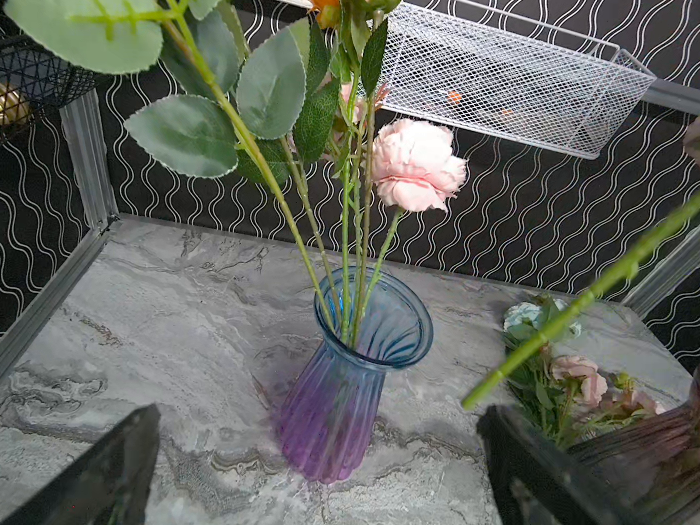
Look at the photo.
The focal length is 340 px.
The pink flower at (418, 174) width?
0.07 metres
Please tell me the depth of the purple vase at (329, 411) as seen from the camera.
0.31 metres
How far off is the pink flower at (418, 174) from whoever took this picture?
0.24 metres
